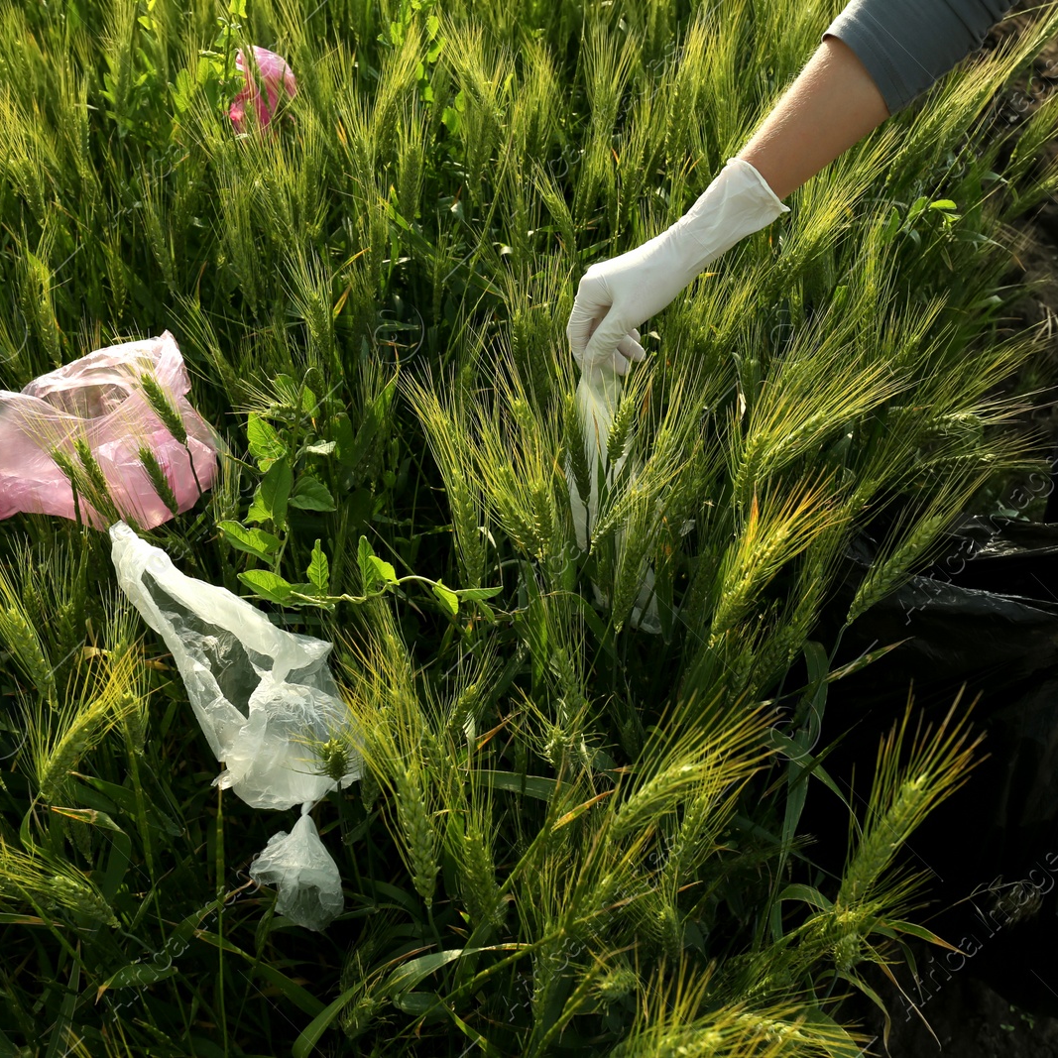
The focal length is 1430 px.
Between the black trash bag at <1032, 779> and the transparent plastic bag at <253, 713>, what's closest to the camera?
The transparent plastic bag
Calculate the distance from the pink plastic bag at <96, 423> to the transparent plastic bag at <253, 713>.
33 cm
